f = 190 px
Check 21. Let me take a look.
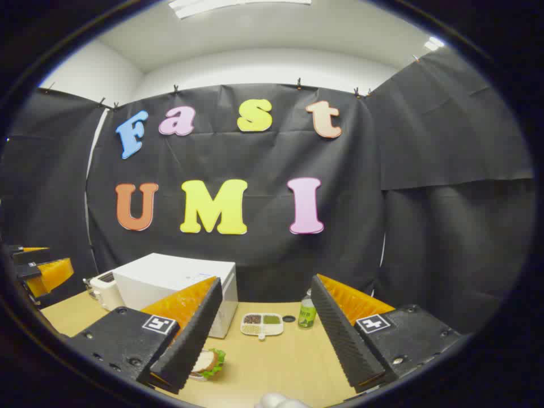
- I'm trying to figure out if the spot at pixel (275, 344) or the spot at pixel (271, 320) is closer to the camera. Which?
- The spot at pixel (275, 344) is closer.
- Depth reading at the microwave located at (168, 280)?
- Maybe 0.454 m.
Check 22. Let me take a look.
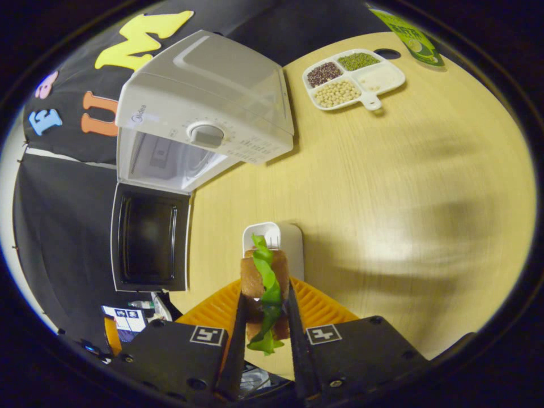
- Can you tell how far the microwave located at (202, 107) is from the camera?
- It's about 0.147 m away.
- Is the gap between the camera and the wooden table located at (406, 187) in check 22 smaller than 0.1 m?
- nope
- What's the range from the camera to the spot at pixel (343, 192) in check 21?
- 0.898 m.
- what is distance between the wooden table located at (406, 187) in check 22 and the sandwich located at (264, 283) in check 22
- Roughly 0.165 m in a straight line.
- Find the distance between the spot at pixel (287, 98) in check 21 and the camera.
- 0.950 m or so.
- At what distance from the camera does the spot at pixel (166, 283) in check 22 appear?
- I'd say 0.422 m.
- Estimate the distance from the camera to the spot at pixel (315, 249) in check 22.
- Around 0.212 m.
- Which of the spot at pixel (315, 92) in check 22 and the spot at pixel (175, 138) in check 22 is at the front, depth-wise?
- The spot at pixel (175, 138) in check 22 sits closer.
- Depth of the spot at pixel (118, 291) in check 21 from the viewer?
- Roughly 0.421 m from the viewpoint.
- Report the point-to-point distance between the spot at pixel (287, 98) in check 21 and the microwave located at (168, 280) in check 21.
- That's roughly 1.208 m.
